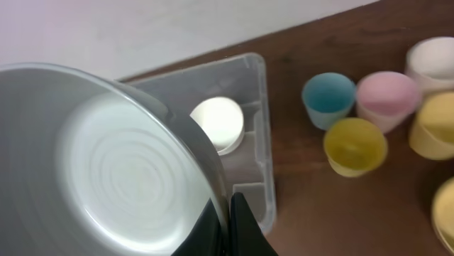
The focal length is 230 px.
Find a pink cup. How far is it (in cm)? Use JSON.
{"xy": [387, 99], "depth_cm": 34.7}
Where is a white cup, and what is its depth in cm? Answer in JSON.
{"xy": [433, 63], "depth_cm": 33.8}
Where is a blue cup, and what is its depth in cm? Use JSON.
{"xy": [328, 99], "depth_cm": 38.4}
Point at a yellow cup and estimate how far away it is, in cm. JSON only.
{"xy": [354, 145], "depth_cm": 35.7}
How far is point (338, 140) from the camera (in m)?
0.350
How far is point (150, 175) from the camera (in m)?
0.120
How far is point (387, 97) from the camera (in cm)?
34.7
